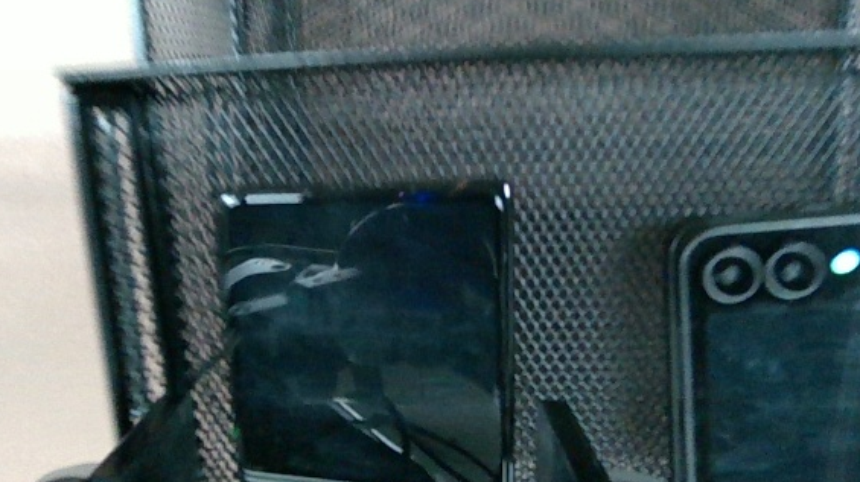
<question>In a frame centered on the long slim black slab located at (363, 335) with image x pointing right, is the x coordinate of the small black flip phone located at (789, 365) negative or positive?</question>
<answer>positive</answer>
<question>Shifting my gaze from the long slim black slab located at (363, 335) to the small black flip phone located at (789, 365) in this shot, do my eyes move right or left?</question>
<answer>right</answer>
